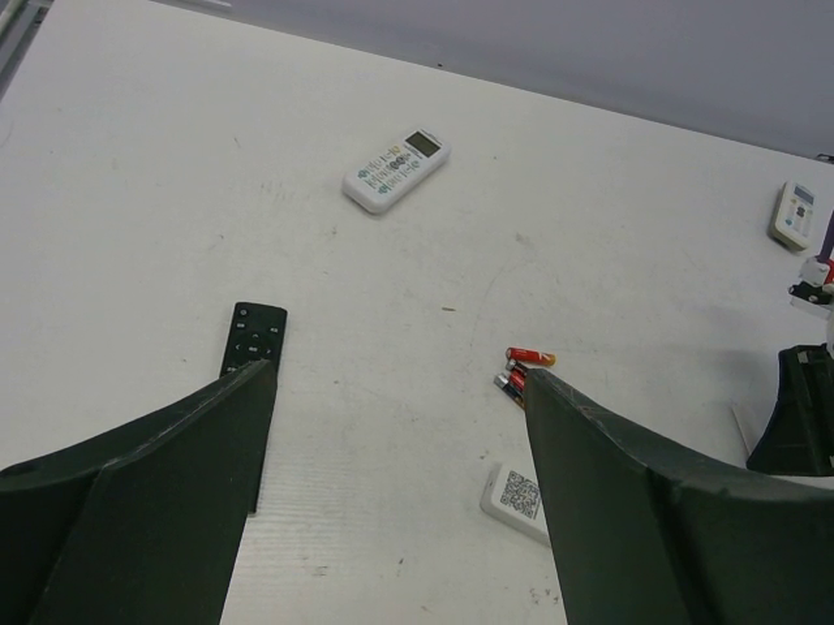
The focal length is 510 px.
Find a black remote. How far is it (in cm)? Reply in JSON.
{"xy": [256, 332], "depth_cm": 37.5}
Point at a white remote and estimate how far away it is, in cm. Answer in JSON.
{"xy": [381, 181], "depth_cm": 47.8}
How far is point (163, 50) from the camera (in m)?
0.512
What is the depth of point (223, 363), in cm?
36.0
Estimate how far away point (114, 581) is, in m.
0.072
